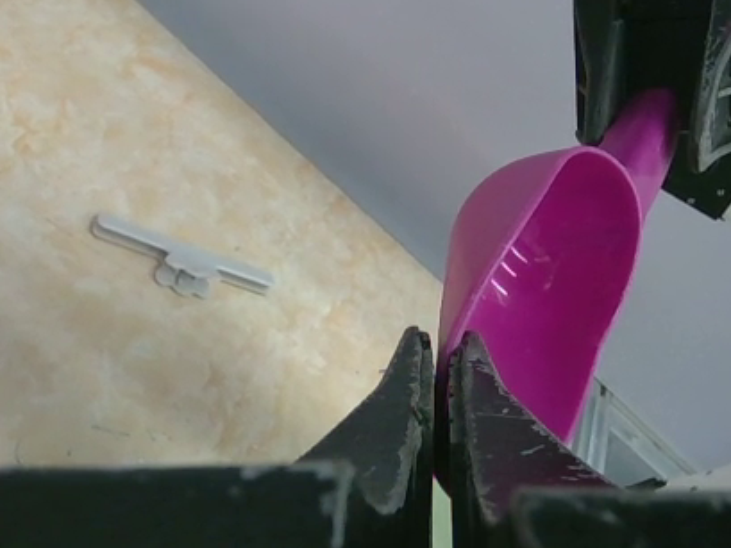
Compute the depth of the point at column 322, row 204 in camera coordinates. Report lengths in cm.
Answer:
Around 72.9 cm.
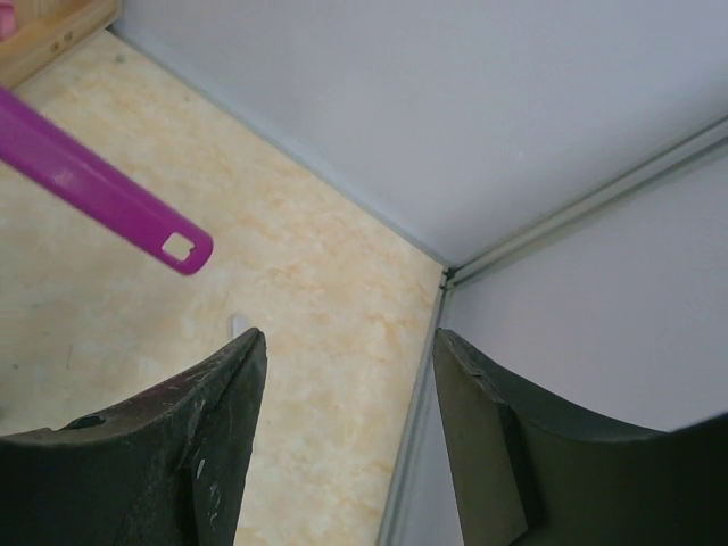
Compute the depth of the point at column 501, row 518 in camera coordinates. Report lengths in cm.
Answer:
Around 8.2 cm.
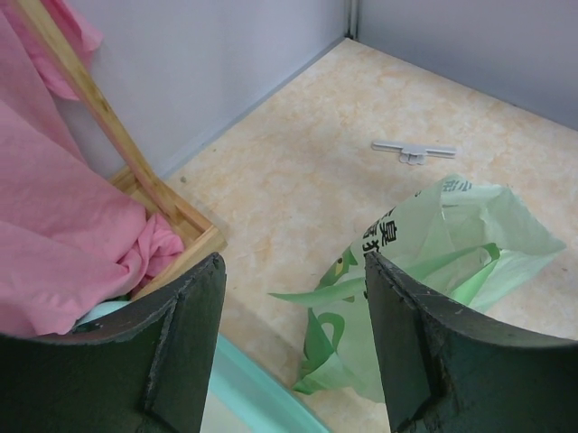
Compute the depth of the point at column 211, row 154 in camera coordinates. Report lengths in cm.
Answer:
Around 69.3 cm.
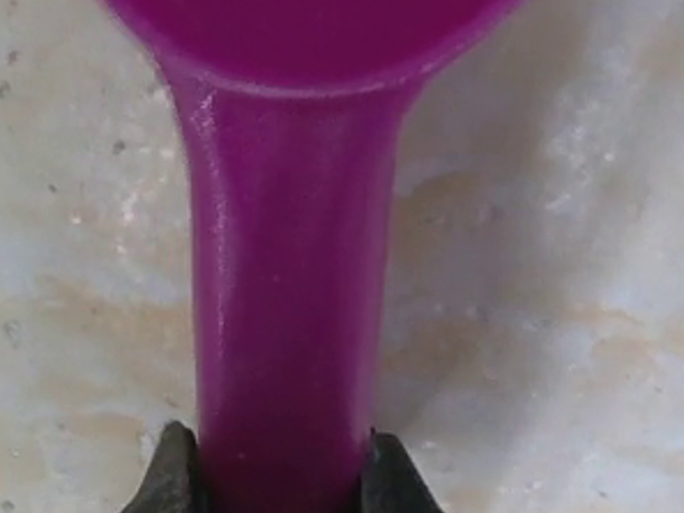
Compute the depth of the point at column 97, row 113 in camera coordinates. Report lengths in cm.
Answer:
Around 13.8 cm.
